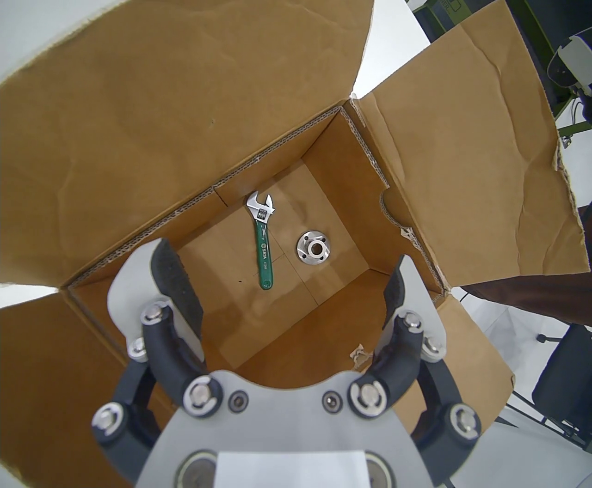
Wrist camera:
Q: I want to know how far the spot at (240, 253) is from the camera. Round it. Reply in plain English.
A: Its depth is about 34 cm.
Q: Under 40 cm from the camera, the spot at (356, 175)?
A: yes
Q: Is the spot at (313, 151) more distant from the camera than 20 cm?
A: yes
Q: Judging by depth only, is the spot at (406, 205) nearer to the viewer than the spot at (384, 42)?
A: yes
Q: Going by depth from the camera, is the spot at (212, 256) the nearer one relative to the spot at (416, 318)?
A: no
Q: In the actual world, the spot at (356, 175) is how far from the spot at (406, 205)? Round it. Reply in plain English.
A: About 7 cm, straight-line.
